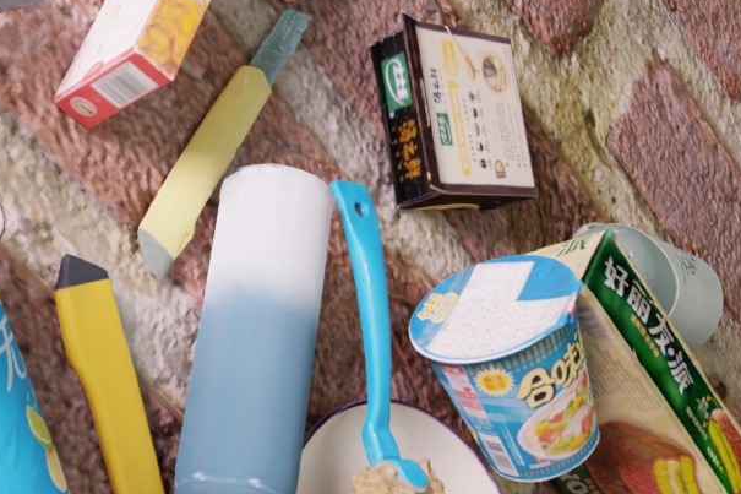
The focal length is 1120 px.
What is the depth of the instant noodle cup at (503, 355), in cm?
66.2
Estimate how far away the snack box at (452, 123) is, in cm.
74.0
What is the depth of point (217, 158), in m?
0.626
